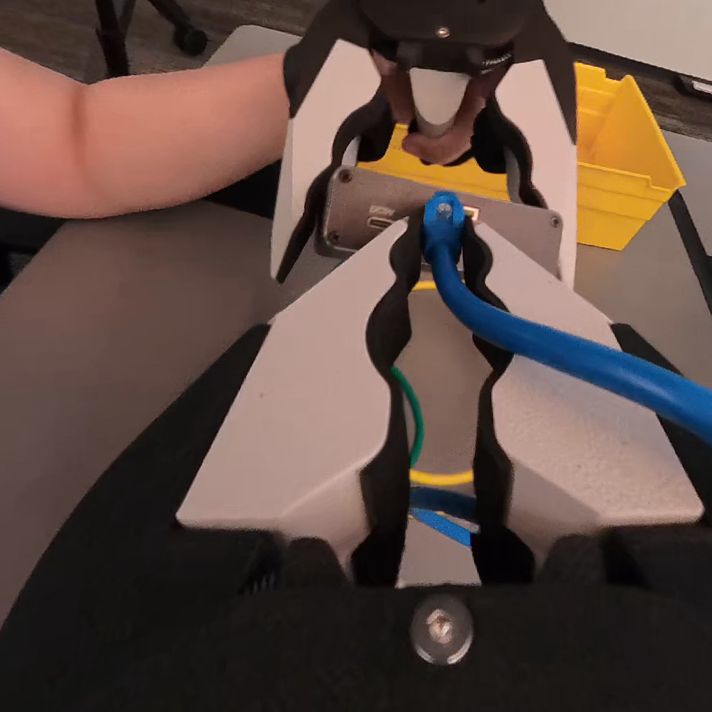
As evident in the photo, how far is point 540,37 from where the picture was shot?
0.190 meters

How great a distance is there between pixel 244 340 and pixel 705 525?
0.250ft

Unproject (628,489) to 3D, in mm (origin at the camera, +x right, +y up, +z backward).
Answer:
(36, -17, -66)

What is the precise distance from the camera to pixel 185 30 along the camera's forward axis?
181.5 centimetres

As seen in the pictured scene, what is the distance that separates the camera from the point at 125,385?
376 mm

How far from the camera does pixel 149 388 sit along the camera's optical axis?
37.7 centimetres

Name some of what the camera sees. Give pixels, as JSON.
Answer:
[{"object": "blue cord", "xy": [703, 418]}, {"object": "yellow bin", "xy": [628, 169]}, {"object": "switch", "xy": [507, 230]}]

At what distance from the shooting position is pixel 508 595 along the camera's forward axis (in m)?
0.056

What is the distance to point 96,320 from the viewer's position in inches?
15.76

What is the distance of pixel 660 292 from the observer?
0.470 meters

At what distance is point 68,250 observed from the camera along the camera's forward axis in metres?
0.432

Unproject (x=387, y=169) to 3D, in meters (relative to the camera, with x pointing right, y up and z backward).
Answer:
(0.032, 0.175, -0.457)
